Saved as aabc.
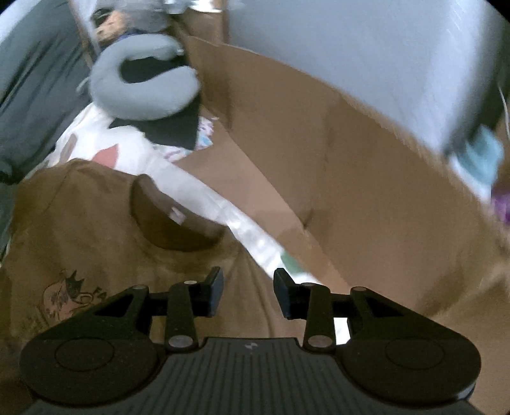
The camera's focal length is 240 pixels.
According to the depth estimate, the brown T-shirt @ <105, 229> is 32.5 centimetres from the camera.
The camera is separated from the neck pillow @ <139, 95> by 38.4 centimetres.
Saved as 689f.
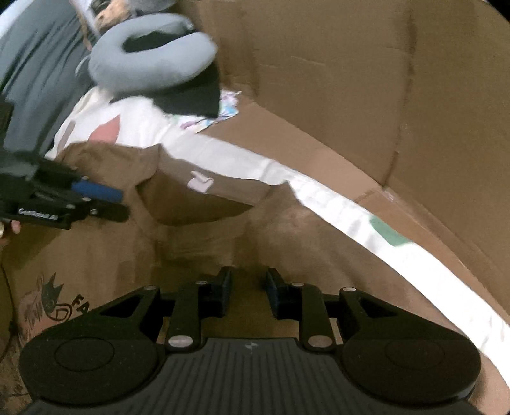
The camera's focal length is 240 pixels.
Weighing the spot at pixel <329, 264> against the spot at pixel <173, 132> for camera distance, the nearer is the spot at pixel <329, 264>.
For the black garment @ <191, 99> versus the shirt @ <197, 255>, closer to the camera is the shirt.
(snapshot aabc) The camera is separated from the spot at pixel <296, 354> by 5.3 centimetres.
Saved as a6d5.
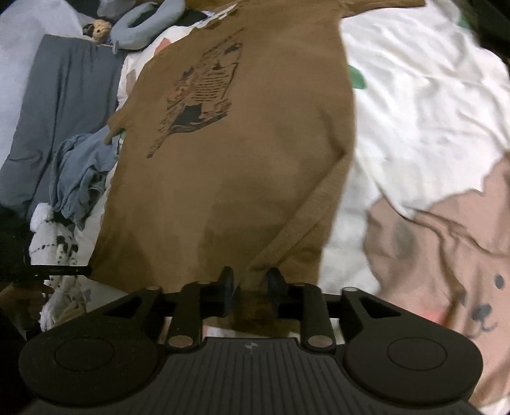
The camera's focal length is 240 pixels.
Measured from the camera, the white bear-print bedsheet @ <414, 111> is 15.4 centimetres away.
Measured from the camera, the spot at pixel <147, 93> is 51.5 centimetres away.
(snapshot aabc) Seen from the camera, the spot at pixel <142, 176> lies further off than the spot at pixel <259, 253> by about 6.2 centimetres.
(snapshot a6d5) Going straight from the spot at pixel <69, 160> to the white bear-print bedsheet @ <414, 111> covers 83.7 centimetres.
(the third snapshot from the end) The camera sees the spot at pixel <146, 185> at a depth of 37.7 centimetres.
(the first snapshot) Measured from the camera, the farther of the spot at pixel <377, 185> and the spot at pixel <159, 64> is the spot at pixel <159, 64>.
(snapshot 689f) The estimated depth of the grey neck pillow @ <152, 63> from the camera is 29.9 centimetres.
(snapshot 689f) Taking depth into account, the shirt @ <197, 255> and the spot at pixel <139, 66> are 33.7 centimetres apart.
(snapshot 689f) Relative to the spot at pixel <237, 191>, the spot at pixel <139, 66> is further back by 8.7 centimetres.
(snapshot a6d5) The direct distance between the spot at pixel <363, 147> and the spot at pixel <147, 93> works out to 57.4 centimetres.
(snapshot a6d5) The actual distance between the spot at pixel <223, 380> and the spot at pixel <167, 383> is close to 1.3 centimetres.
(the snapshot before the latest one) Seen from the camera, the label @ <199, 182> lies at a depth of 22.6 centimetres.
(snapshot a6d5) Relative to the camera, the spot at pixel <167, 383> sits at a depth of 4.1 centimetres.
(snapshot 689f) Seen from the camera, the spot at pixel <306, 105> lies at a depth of 29.0 centimetres.
